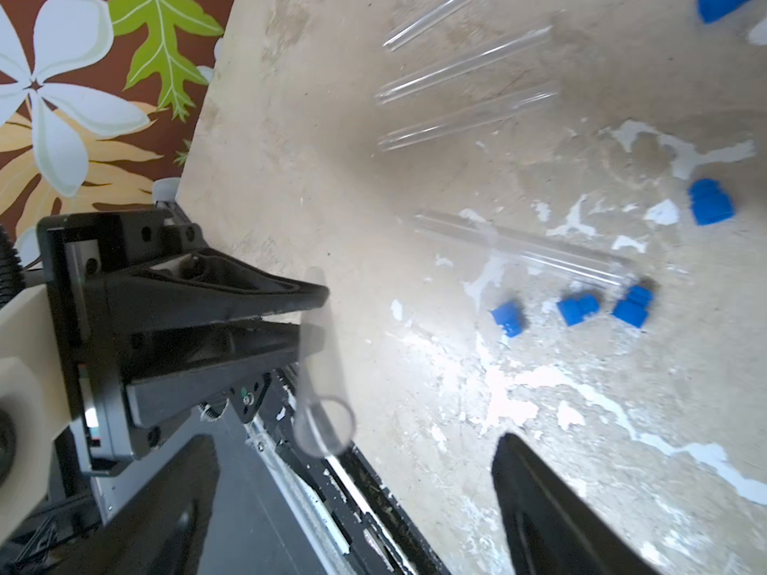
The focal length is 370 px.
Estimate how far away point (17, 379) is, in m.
0.093
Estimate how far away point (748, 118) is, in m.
0.190
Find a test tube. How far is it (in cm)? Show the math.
Location: (508, 106)
Endpoints: (378, 146), (558, 90)
Size in the image = sqrt((558 - 378)**2 + (146 - 90)**2) = 189 px
Physical size ~ 14.9 cm
Depth = focal length * physical size / size in the image = 370 * 14.9 / 189 = 29.2 cm
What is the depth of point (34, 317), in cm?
13.1
